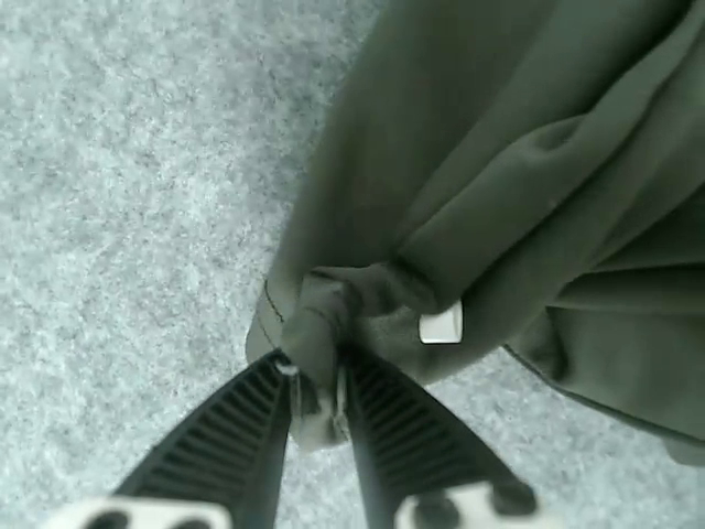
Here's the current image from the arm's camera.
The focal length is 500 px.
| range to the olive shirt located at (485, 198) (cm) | 13 |
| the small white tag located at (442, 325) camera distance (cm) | 14 |
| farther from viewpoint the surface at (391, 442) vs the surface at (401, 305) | surface at (401, 305) |
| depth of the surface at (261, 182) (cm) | 15 |
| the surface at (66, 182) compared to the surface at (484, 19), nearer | surface at (484, 19) |
